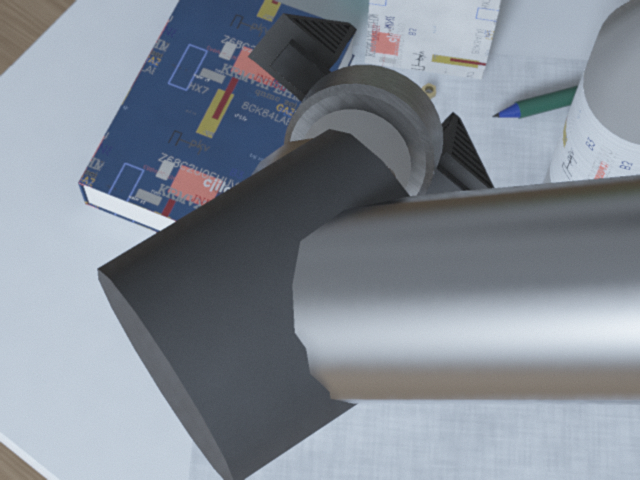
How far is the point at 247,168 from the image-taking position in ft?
2.82

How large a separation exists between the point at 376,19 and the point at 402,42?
3.0 centimetres

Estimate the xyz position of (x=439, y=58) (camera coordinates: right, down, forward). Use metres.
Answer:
(0.082, -0.125, 0.910)

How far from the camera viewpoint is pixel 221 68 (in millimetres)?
890

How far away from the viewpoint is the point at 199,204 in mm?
849

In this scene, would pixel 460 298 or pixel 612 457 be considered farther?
pixel 612 457

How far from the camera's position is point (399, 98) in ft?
1.78

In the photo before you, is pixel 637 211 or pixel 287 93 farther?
pixel 287 93

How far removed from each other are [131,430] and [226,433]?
16.88 inches

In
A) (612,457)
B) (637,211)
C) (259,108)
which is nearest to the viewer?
(637,211)

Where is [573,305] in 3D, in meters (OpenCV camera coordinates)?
(0.069, 0.018, 0.358)

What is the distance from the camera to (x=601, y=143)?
75.6cm

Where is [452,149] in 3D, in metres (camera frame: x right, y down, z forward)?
(0.060, -0.041, 0.594)

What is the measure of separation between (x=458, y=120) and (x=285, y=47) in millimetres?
108

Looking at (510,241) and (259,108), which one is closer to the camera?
(510,241)

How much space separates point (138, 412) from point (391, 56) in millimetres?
300

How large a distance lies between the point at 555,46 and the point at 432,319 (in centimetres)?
59.6

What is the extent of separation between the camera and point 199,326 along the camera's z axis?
0.40m

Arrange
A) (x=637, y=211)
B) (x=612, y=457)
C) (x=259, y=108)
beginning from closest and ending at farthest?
(x=637, y=211) < (x=612, y=457) < (x=259, y=108)

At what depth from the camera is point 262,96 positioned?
88.2 centimetres

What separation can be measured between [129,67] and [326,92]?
40.8 cm

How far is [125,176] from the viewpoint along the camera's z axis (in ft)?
2.81

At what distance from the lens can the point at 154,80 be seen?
34.87 inches
